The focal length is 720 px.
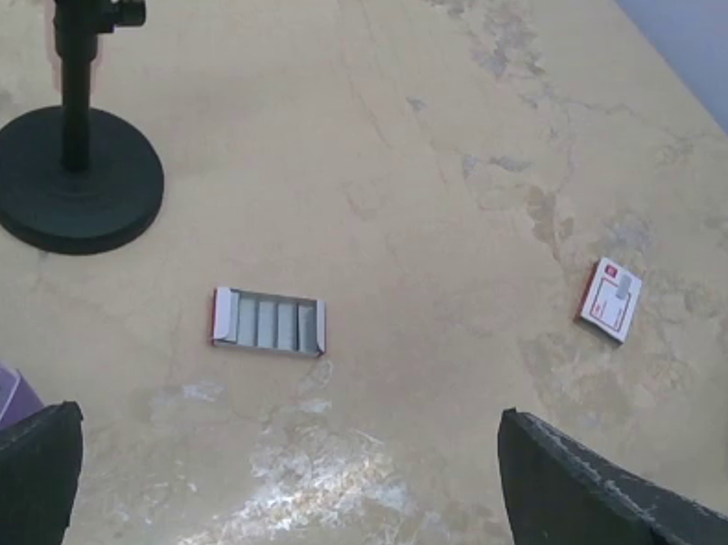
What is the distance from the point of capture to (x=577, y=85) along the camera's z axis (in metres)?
0.72

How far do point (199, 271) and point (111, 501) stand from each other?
15.8cm

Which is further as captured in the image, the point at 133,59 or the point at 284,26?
the point at 284,26

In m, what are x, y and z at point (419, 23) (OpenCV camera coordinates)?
(0.051, -0.234, 0.690)

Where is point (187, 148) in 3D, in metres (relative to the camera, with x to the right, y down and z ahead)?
(-0.129, -0.090, 0.520)

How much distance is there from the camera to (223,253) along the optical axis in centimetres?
48.3

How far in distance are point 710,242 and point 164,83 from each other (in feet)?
1.61

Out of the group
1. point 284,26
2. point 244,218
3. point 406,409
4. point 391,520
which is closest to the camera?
point 391,520

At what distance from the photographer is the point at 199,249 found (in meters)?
0.48

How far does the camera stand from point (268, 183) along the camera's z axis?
528 millimetres

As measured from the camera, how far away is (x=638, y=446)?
0.51m

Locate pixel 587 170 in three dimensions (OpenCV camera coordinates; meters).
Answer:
(0.199, -0.091, 0.656)

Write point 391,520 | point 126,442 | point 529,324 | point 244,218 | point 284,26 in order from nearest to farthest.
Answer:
point 126,442
point 391,520
point 244,218
point 529,324
point 284,26

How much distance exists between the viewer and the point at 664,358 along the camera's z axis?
1.859ft

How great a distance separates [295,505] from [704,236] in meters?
0.46

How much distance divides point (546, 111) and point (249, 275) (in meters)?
0.35

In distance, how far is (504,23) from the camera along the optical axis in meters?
0.74

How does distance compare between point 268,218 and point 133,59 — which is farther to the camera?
point 133,59

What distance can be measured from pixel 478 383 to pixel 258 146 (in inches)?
9.37

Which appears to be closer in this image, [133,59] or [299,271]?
[299,271]

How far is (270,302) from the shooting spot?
0.47m

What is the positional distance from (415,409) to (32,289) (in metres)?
0.25

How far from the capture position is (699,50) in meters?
0.81
